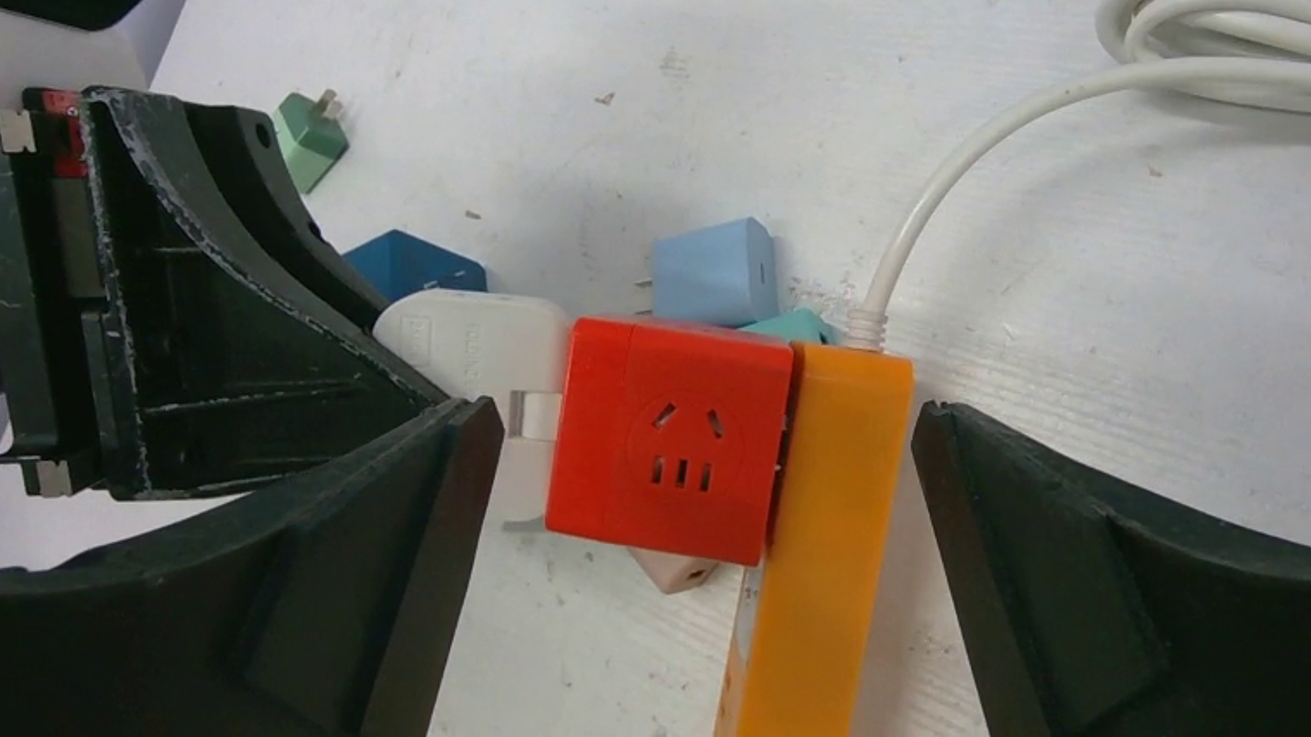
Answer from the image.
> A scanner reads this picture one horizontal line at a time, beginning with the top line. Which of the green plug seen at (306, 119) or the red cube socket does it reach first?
The green plug.
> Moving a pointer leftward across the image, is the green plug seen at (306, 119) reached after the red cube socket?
Yes.
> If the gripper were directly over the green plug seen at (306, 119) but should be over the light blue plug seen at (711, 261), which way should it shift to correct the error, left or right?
Right.
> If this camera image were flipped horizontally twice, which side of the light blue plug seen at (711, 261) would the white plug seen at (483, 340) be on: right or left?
Left.
